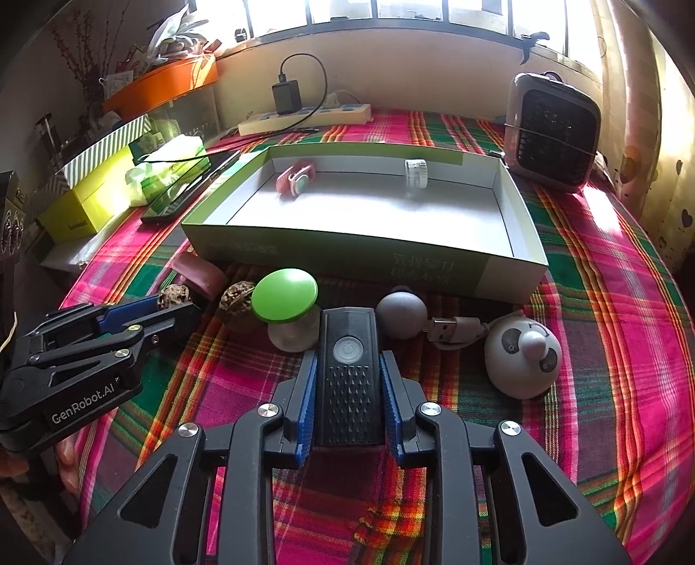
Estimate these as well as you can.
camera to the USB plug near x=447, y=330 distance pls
Maybe 0.121 m.
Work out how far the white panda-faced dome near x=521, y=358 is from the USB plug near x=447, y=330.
They're about 0.040 m apart.
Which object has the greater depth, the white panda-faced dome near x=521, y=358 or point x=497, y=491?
The white panda-faced dome near x=521, y=358, I'd say.
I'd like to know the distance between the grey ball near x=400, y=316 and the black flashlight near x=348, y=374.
approx 0.037 m
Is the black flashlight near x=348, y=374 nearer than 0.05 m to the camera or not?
nope
